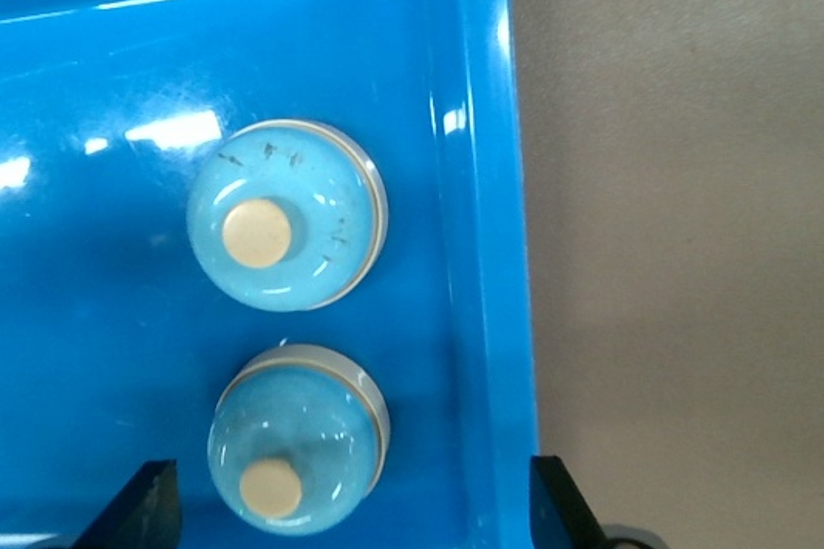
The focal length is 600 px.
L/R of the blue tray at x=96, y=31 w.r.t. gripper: left
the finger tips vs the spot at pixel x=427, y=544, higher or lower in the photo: higher
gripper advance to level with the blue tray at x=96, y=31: 58 mm
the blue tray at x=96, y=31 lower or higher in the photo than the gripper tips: higher
